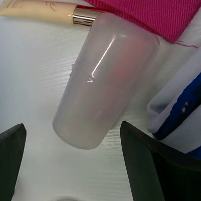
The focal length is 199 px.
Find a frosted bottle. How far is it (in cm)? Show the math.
Position in the image: (111, 76)
Edges: (74, 146), (132, 23)
Apparent size = sqrt((132 - 74)^2 + (146 - 23)^2) = 136 px
Physical size: about 10.3 cm
Depth = focal length * physical size / apparent size = 199 * 10.3 / 136 = 15.1 cm
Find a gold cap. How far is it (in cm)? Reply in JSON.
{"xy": [84, 16], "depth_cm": 16.1}
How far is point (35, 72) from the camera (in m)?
0.21
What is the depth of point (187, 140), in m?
0.12
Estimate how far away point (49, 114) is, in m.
0.22
